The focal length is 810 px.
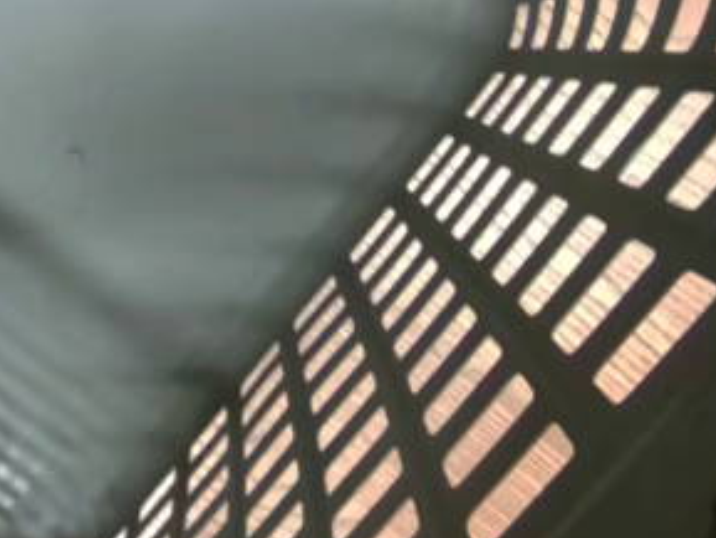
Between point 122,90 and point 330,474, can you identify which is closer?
point 330,474

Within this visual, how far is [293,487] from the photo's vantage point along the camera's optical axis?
0.241m

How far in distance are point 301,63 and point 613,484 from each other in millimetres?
245

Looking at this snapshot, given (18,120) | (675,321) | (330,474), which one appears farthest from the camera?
(18,120)

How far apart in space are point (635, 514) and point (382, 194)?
0.232 metres

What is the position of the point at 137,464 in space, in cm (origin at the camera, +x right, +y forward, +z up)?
(-10.1, 36.7, -8.9)

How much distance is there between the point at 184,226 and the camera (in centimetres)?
34.6

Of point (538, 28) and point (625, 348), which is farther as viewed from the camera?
point (538, 28)

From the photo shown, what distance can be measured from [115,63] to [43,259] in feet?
0.302

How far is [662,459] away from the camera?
0.410 feet

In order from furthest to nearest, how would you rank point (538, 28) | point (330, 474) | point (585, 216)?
point (538, 28)
point (330, 474)
point (585, 216)

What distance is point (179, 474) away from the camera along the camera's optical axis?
1.127 ft

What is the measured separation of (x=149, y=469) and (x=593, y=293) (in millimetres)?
256

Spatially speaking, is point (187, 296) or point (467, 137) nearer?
point (467, 137)

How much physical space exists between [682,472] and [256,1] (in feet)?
0.869

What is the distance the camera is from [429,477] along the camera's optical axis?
0.593 feet

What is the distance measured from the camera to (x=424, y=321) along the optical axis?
23.6 centimetres

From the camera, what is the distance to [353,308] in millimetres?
298

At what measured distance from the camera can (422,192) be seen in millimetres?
310

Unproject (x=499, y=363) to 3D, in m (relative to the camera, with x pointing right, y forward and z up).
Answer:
(0.031, 0.186, -0.021)

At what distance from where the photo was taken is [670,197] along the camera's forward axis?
0.168 m

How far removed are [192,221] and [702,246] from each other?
0.783ft

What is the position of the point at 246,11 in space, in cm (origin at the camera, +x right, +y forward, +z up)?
(-4.7, 32.8, 10.8)
